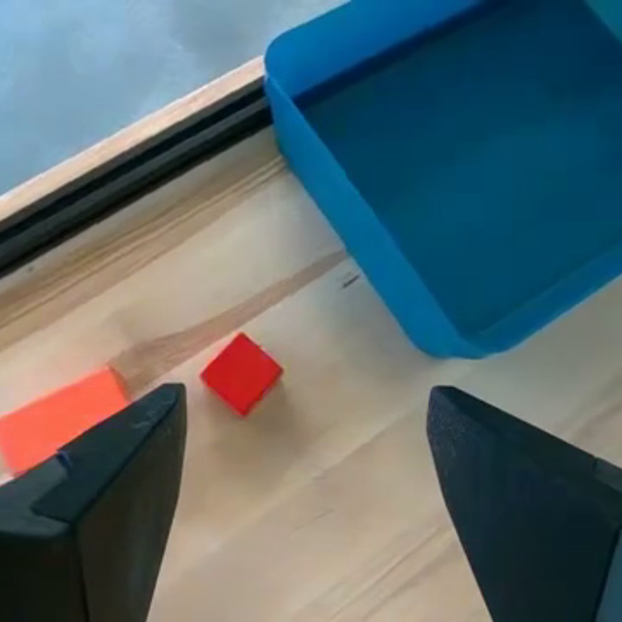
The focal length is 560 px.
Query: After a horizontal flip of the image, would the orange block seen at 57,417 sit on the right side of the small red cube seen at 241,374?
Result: yes
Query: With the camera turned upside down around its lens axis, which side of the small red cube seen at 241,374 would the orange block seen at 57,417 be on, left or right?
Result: right
